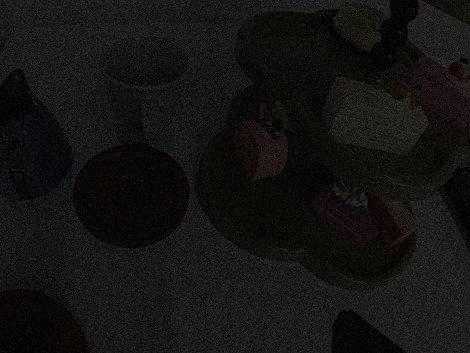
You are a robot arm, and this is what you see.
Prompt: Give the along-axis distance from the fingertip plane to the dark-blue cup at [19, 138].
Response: 171 millimeters

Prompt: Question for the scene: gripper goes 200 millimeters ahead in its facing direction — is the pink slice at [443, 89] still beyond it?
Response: no

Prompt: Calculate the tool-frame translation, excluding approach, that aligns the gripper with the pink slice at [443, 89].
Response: right: 207 millimeters, up: 52 millimeters

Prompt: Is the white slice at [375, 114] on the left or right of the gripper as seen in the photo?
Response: right

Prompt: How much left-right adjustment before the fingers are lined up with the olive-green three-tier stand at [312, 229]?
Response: right: 111 millimeters

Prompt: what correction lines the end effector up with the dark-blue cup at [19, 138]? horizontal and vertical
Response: left: 150 millimeters, up: 2 millimeters

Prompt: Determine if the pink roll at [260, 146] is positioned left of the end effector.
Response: no

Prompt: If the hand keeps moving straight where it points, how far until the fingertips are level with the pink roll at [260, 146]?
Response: 221 millimeters

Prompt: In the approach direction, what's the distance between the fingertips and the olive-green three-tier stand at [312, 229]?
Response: 183 millimeters

